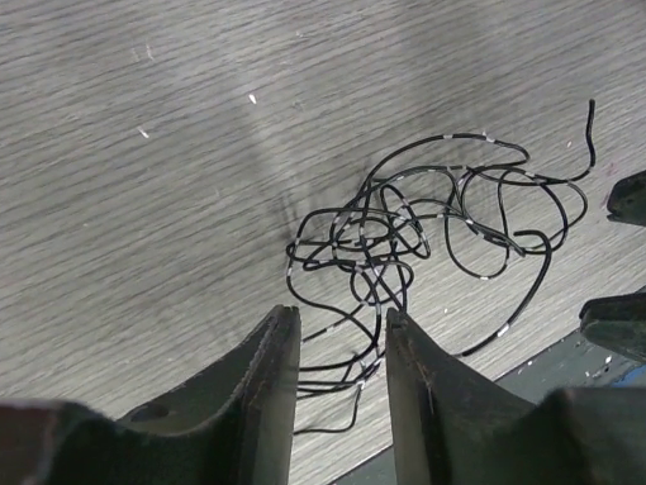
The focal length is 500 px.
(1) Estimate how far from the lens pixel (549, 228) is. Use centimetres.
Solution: 22.9 centimetres
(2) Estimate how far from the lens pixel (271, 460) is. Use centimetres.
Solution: 9.1 centimetres
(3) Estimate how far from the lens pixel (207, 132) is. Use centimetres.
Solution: 15.7 centimetres
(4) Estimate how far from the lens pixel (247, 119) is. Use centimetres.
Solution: 16.1 centimetres
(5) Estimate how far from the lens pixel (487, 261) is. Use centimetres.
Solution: 22.0 centimetres
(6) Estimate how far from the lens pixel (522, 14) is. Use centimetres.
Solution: 18.6 centimetres
